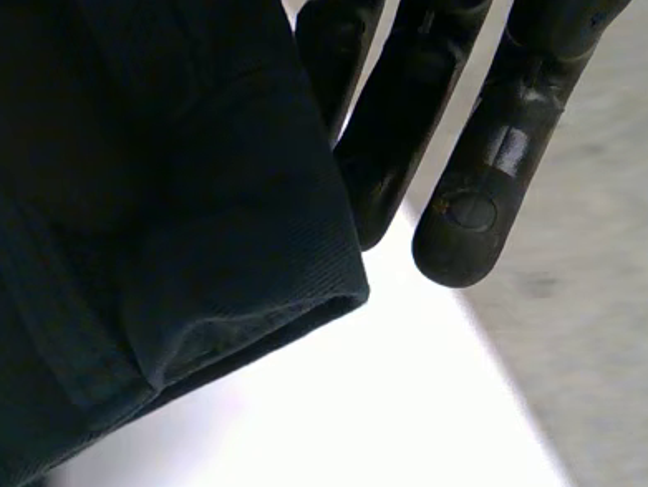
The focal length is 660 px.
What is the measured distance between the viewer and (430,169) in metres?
0.669

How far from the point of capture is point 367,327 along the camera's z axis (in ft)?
1.708

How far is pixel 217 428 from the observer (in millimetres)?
403

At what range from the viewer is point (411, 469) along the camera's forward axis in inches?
19.21

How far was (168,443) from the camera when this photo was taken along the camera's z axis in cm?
37.8

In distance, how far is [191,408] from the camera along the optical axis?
0.396 meters

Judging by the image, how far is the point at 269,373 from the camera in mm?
444

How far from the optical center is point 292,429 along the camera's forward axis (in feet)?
1.434

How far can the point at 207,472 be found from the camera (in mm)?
387
